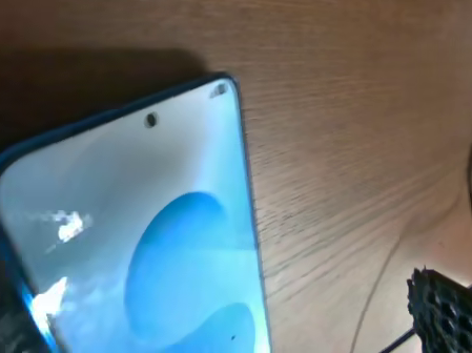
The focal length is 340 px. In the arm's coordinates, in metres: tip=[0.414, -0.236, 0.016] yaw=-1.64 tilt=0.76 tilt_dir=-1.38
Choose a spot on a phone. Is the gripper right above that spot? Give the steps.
Phone: pixel (116, 200)
Spot straight below the gripper: (209, 253)
Offset right in the picture ~ -0.028 m
Offset up in the picture ~ 0.027 m
Picture right, in the arm's axes = (cos(yaw), sin(yaw)) = (cos(-1.64), sin(-1.64)) = (-0.069, -0.998)
Picture up, in the arm's axes = (-sin(yaw), cos(yaw)) = (0.998, -0.069)
Move = offset right * picture right + offset up * picture up = -0.028 * (-0.069, -0.998) + 0.027 * (0.998, -0.069) = (0.029, 0.026) m
Goal = tip + move = (0.414, -0.236) + (0.029, 0.026) = (0.443, -0.210) m
Distance to move = sqrt(0.029**2 + 0.026**2) = 0.039 m
Lined up (within 0.02 m)? 0.039 >= 0.02, so no
